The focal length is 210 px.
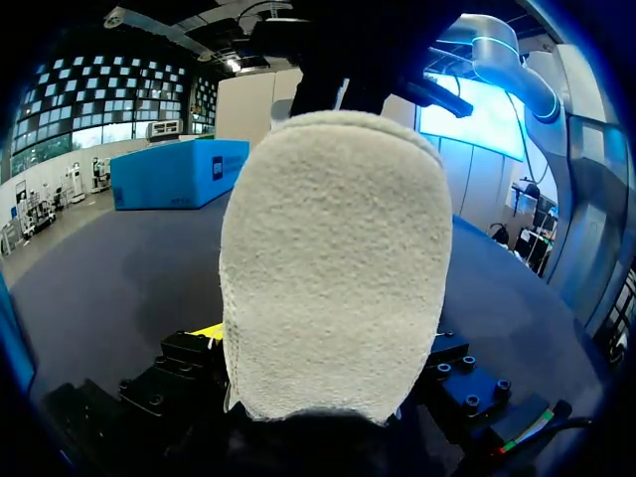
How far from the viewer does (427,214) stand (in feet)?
0.14

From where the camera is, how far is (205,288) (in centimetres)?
17.0

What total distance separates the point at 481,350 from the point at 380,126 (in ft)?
0.59

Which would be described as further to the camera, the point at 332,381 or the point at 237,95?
the point at 237,95

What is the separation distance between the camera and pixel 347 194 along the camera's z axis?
1.60 inches

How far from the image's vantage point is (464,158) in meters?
1.81

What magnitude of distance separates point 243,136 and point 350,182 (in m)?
2.71

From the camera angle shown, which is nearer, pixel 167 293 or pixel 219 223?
pixel 167 293

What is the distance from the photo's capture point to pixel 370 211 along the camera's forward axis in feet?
0.14

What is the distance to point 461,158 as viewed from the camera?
1.82 metres

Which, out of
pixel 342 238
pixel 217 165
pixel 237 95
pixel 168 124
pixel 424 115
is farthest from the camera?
pixel 168 124

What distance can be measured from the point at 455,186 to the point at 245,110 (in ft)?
8.70

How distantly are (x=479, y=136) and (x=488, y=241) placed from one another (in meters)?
1.68

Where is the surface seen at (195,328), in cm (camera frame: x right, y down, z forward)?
(-8.8, 6.2, 12.7)

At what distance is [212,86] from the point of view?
4.23 metres

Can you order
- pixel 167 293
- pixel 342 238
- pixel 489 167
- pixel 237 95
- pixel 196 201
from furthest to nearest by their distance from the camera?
pixel 237 95 → pixel 489 167 → pixel 196 201 → pixel 167 293 → pixel 342 238

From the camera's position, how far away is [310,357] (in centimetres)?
4.5

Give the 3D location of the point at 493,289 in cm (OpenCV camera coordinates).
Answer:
(22.1, 5.7, 18.8)

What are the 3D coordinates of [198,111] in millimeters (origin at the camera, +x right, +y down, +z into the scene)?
(-3306, -3698, 4355)

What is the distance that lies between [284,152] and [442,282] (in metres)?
0.05

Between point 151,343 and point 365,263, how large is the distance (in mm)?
157

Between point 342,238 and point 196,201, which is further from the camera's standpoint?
point 196,201

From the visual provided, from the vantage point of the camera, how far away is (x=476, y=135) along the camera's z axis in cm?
125.4
